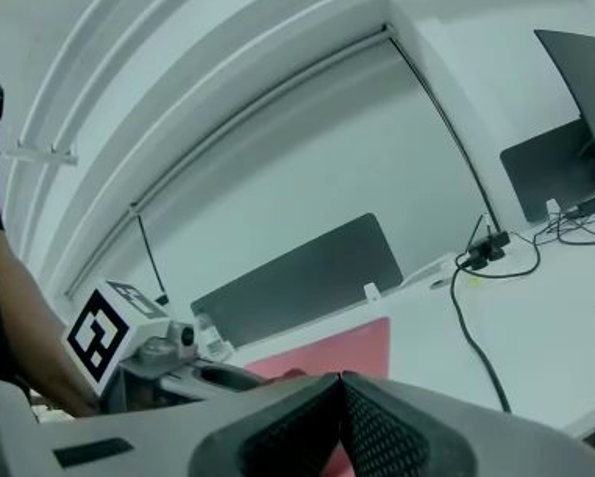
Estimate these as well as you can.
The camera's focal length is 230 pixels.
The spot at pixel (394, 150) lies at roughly 88.7 cm from the camera.
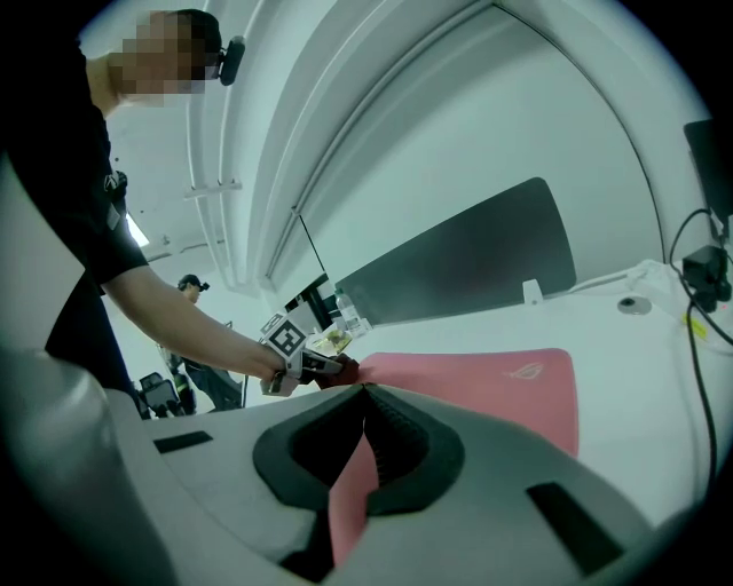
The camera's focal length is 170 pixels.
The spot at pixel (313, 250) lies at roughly 139.0 cm from the camera.
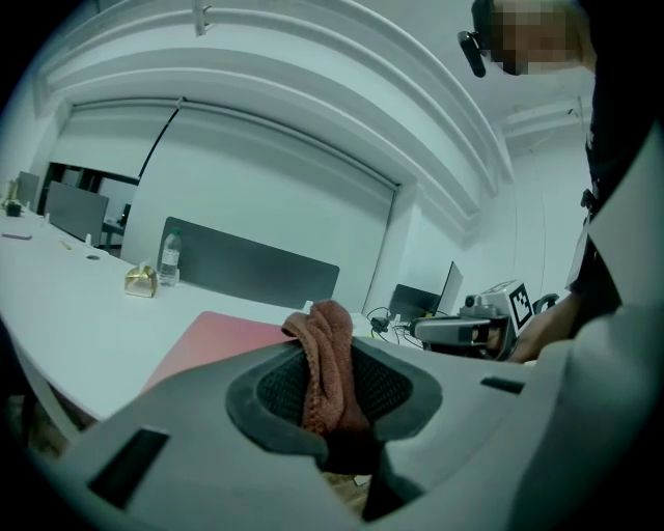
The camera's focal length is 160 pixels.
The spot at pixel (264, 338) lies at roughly 40.1 cm from the camera.
